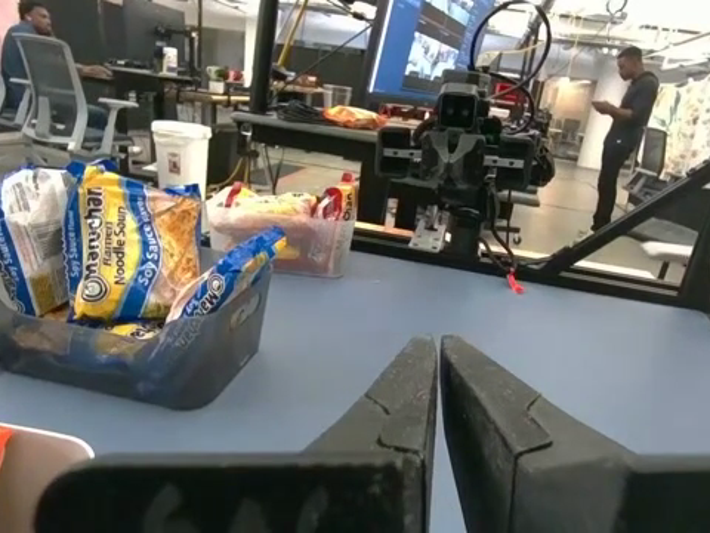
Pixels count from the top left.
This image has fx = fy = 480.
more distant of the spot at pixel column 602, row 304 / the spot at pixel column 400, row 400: The spot at pixel column 602, row 304
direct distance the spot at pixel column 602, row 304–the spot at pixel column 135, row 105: 393.6cm
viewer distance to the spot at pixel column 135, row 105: 379.1cm
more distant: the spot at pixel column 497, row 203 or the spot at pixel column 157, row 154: The spot at pixel column 157, row 154
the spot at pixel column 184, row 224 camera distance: 45.4cm
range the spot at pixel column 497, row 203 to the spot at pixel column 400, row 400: 68.8cm
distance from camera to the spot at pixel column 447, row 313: 58.1cm
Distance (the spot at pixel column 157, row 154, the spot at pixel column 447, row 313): 408.1cm
